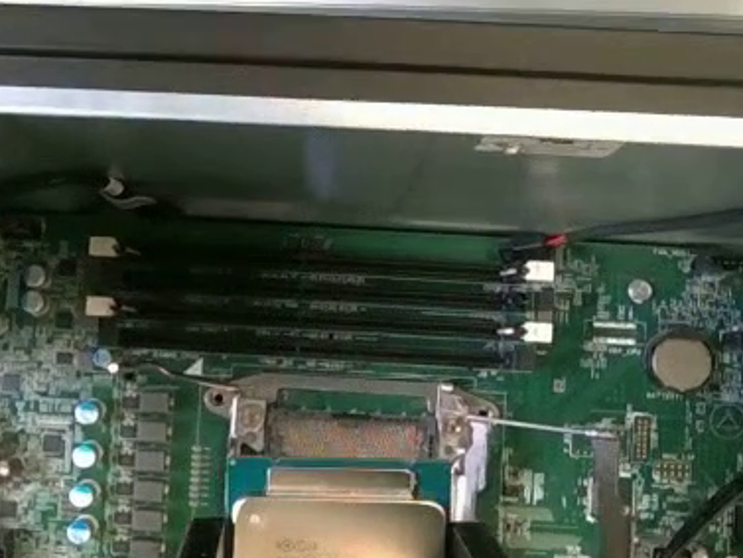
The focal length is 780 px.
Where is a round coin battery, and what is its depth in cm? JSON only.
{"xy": [684, 359], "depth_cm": 27.2}
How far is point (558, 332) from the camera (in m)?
0.279
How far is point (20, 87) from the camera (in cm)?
13.2
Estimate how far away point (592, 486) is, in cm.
27.6
